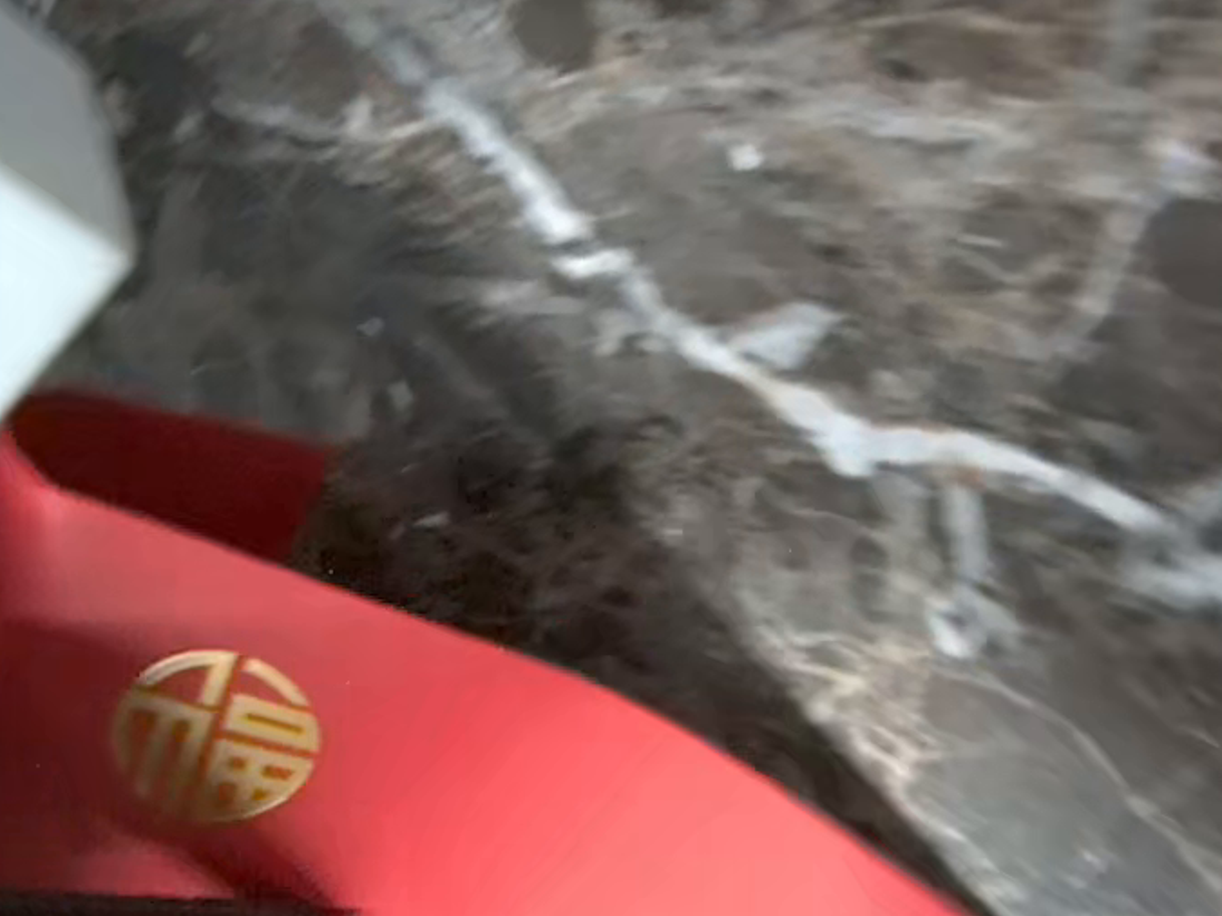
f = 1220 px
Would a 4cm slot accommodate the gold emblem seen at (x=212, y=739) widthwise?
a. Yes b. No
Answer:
a. Yes
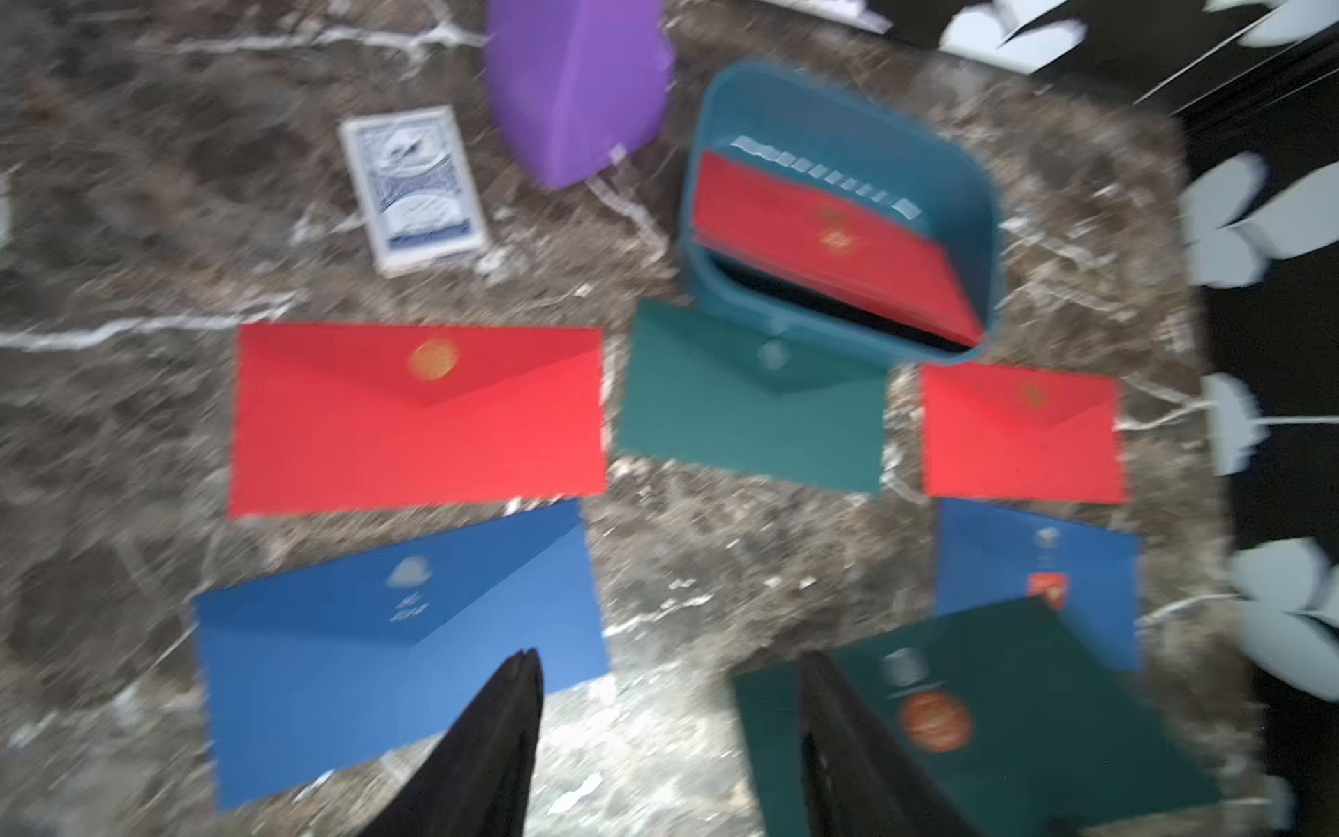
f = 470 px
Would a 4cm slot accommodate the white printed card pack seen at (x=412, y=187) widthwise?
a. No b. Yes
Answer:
a. No
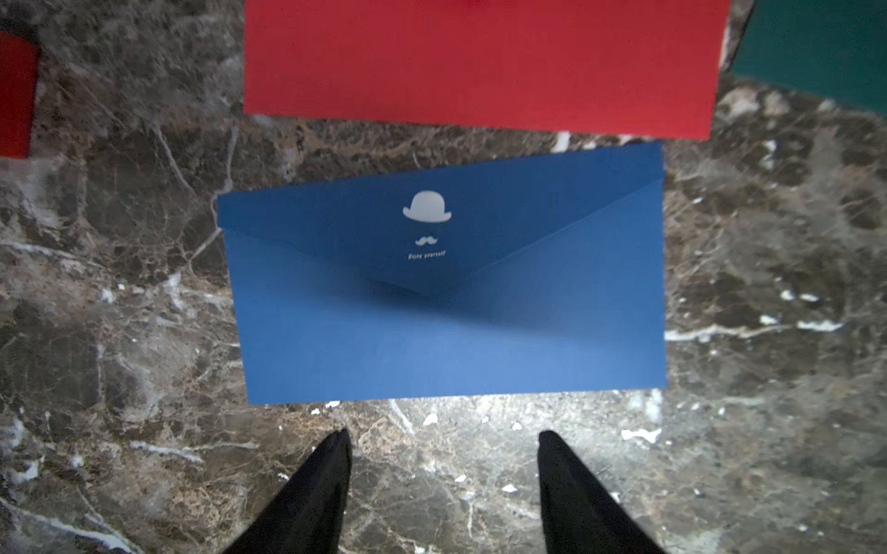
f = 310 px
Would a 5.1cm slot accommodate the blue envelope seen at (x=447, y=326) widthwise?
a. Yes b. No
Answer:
b. No
